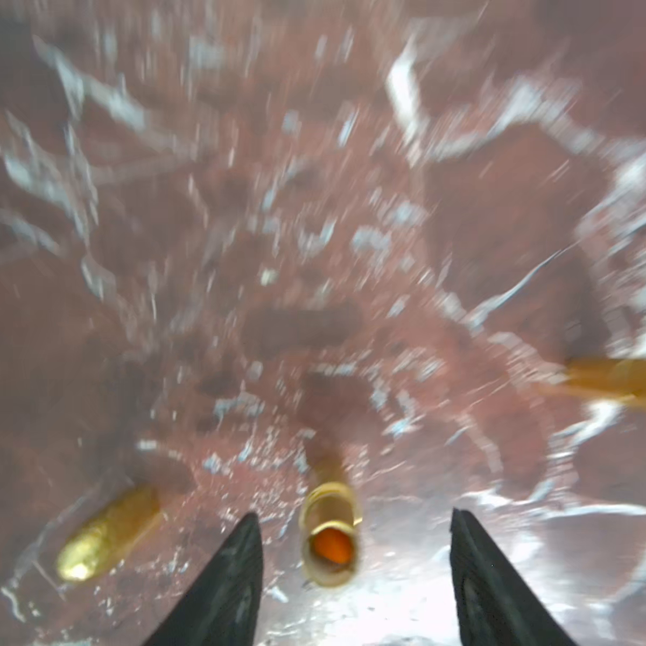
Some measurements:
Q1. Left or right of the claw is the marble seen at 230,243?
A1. Left

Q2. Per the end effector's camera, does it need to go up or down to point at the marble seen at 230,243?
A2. Up

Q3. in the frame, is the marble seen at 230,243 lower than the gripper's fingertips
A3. No

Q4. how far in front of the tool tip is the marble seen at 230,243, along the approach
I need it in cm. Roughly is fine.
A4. About 10 centimeters

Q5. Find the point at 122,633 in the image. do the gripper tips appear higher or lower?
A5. Higher

